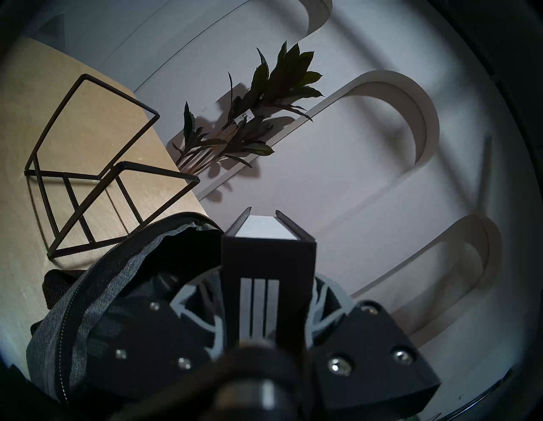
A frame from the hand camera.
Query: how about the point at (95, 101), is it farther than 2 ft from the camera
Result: no
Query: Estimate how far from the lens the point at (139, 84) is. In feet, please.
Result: 5.8 ft
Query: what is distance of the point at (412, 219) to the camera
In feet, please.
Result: 4.5 ft
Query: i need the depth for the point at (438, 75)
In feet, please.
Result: 4.1 ft
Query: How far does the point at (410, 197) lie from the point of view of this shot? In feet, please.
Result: 4.5 ft
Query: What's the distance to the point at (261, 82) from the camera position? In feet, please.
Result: 4.0 ft
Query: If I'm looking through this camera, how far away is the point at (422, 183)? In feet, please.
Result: 4.4 ft
